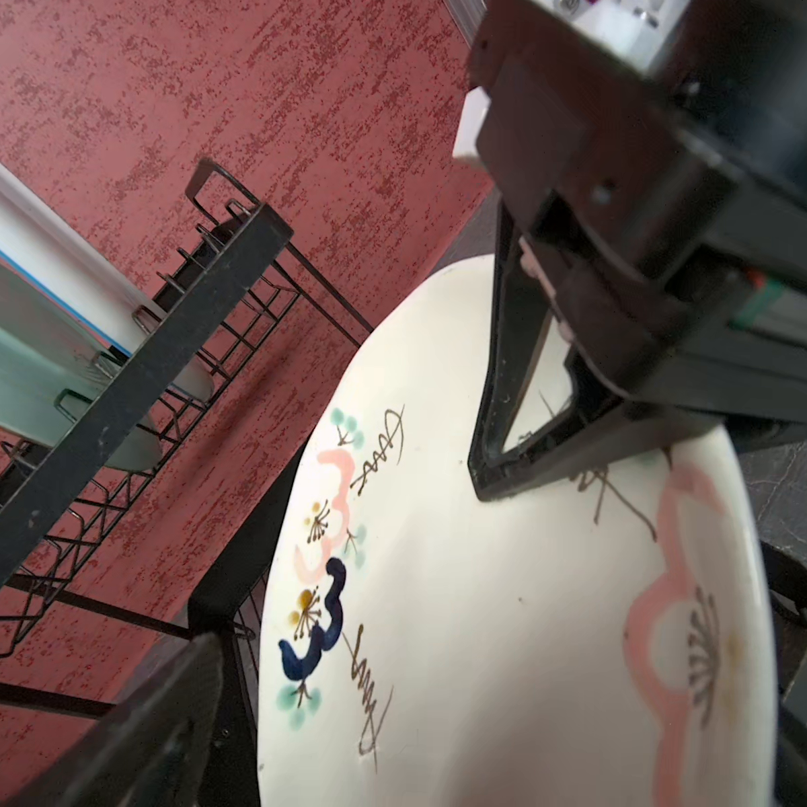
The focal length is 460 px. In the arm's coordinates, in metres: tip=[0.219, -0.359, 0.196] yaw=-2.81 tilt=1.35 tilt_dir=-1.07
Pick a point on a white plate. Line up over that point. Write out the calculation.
White plate: pixel (518, 626)
Spot straight below the gripper: (697, 796)
Gap right in the picture ≈ 0.003 m
Gap up in the picture ≈ 0.017 m
Picture right, in the arm's axes = (cos(yaw), sin(yaw)) = (cos(-2.81), sin(-2.81)) = (-0.946, -0.326)
Picture up, in the arm's axes = (-sin(yaw), cos(yaw)) = (0.326, -0.946)
Move = gap right * picture right + gap up * picture up = 0.003 * (-0.946, -0.326) + 0.017 * (0.326, -0.946) = (0.003, -0.017) m
New position = tip + move = (0.219, -0.359) + (0.003, -0.017) = (0.222, -0.376) m
Length of the move = sqrt(0.003^2 + (-0.017)^2) = 0.017 m
Lined up already (within 0.02 m)? 0.017 < 0.02, so yes
